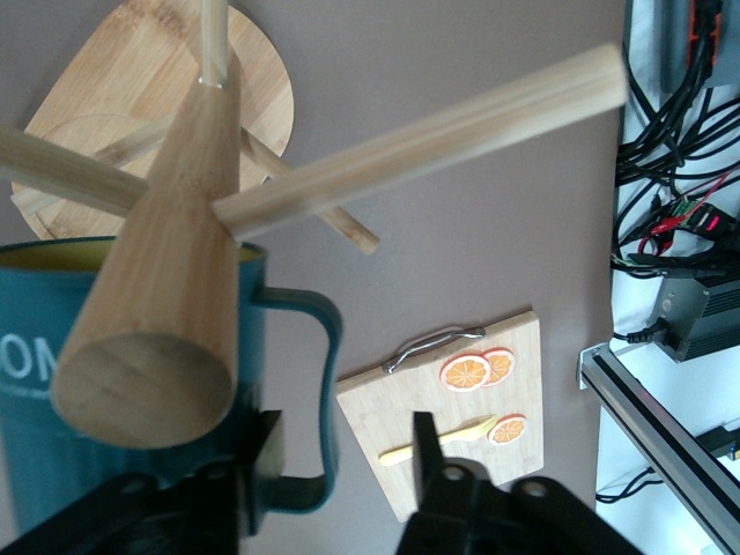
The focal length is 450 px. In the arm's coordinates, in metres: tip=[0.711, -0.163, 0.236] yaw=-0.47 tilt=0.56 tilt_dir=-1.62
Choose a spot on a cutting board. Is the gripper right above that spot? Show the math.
Cutting board: pixel (378, 401)
Spot straight below the gripper: (283, 198)
Error right in the image ≈ 0.072 m
Error up in the image ≈ -0.247 m
Image right, in the arm's axes = (cos(yaw), sin(yaw)) = (cos(-0.47), sin(-0.47)) = (0.892, -0.453)
Image up, in the arm's axes = (-sin(yaw), cos(yaw)) = (0.453, 0.892)
Move = error right × image right + error up × image up = 0.072 × (0.892, -0.453) + (-0.247) × (0.453, 0.892) = (-0.048, -0.253) m
Target = tip + move = (0.711, -0.163) + (-0.048, -0.253) = (0.663, -0.416) m
Length of the move = √((-0.048)² + (-0.253)²) = 0.258 m
Lined up (within 0.02 m)? 0.258 ≥ 0.02, so no
